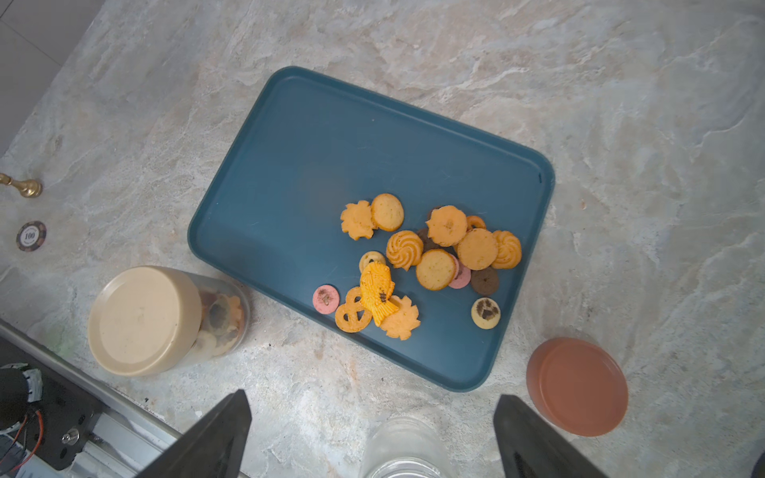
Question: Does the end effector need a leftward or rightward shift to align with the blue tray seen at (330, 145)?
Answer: Left.

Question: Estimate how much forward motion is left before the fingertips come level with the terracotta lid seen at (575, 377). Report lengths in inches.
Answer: 4.8 in.

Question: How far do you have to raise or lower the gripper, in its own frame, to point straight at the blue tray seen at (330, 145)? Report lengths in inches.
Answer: Up by 2.0 in.

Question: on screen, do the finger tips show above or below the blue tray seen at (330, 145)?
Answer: Below.

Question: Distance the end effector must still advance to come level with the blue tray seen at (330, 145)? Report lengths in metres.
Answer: 0.306 m.

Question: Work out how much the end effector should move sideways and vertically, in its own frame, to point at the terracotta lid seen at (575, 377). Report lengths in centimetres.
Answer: Right by 19.8 cm / down by 12.9 cm.

